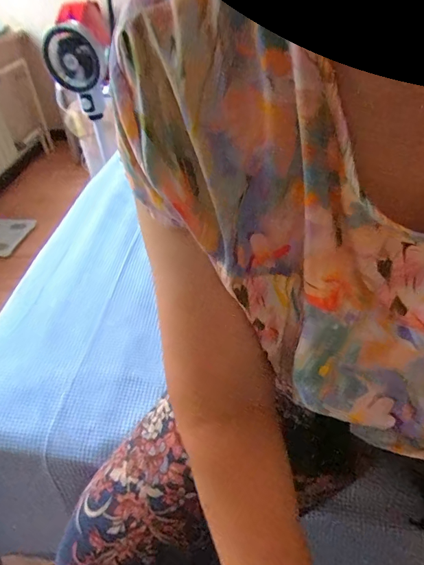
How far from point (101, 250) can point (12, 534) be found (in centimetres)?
49.9

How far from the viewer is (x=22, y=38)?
2063mm

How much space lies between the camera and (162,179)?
0.752ft

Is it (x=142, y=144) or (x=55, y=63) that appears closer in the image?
(x=142, y=144)

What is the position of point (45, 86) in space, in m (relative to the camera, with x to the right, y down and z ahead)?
(-0.930, -1.094, 2.181)

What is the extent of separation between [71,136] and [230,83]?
2026 millimetres

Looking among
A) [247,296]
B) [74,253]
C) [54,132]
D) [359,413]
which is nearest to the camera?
[247,296]

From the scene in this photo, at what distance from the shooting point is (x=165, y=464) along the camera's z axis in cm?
38.6

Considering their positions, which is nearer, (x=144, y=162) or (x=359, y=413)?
(x=144, y=162)

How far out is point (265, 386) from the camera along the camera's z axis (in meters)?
0.313

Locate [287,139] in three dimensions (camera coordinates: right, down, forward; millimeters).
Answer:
(41, -77, 211)

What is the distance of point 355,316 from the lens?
0.249 meters

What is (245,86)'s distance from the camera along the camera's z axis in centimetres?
20.5

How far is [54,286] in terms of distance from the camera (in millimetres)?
708

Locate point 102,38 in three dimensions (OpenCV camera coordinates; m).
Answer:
(-0.527, -1.177, 1.878)

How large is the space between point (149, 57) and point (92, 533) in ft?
1.316

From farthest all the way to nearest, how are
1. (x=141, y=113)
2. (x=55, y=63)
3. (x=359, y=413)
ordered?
(x=55, y=63)
(x=359, y=413)
(x=141, y=113)

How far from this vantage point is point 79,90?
1399 mm

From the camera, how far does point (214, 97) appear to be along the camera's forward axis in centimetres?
21.0

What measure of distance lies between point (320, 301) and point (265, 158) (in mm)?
91

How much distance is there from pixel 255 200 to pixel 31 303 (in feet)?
1.848

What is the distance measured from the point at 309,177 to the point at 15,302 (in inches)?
24.03

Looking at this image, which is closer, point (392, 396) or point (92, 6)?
point (392, 396)
